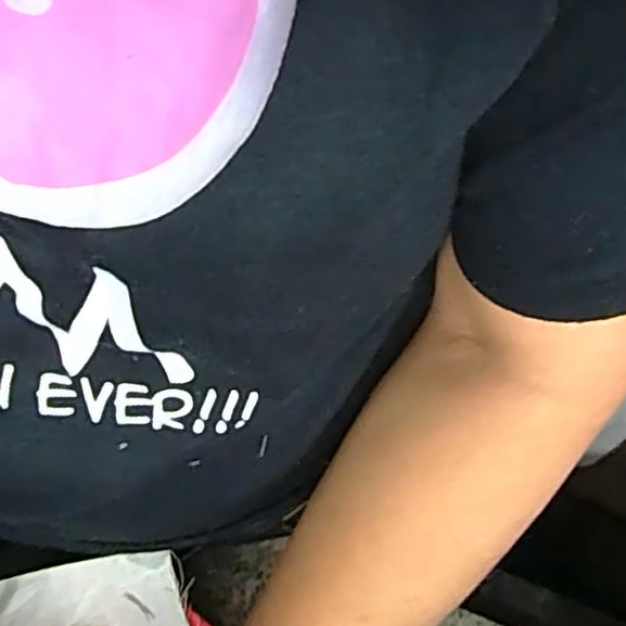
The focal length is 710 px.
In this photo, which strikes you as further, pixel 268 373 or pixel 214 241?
pixel 268 373

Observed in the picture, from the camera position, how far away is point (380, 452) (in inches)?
10.17

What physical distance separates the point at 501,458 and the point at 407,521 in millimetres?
40

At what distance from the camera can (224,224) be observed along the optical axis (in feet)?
0.52

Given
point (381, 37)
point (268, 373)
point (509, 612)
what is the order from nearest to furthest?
1. point (381, 37)
2. point (268, 373)
3. point (509, 612)

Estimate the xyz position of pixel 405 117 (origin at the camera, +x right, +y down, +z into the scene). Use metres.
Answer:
(0.019, -0.041, 0.143)

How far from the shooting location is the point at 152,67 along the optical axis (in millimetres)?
150

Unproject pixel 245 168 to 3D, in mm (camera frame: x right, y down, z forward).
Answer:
(-14, -31, 147)

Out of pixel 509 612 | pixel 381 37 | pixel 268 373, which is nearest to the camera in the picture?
pixel 381 37

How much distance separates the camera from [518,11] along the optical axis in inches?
5.01

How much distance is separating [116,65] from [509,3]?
0.272ft

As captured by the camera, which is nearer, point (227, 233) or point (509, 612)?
point (227, 233)

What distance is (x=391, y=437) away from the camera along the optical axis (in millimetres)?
257

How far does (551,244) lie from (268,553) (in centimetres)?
28.0

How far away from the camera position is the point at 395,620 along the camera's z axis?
10.06 inches

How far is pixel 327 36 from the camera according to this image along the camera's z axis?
0.13 meters

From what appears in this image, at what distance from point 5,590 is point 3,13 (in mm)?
303

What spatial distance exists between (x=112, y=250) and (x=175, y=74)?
51mm

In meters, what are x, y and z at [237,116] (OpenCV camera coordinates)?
(-0.015, -0.041, 0.146)

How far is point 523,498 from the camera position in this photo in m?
0.25

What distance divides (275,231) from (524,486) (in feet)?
0.47

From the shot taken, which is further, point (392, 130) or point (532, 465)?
point (532, 465)

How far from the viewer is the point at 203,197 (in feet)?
0.51
